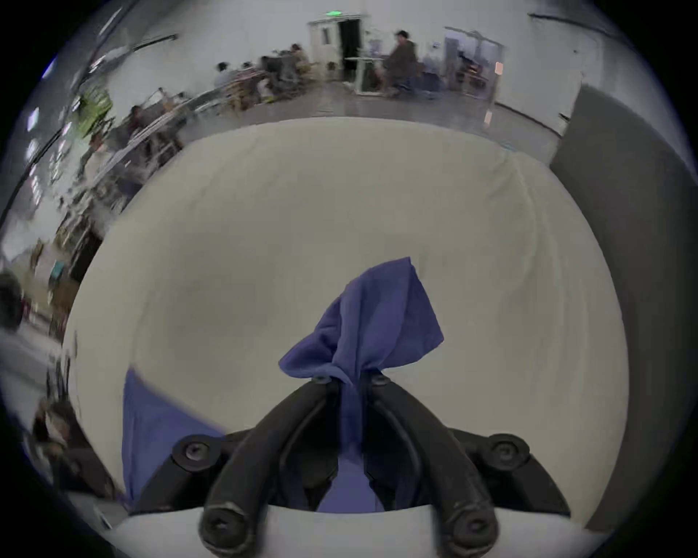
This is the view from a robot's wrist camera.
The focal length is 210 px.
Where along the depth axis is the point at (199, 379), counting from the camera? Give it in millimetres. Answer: approximately 235mm
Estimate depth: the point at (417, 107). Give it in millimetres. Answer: approximately 2366mm
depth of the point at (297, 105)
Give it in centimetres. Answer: approximately 262.1cm
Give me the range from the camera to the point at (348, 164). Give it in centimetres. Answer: approximately 47.3cm
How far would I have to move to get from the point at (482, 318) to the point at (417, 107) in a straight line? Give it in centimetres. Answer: approximately 354.3cm
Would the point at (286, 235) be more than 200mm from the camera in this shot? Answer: yes
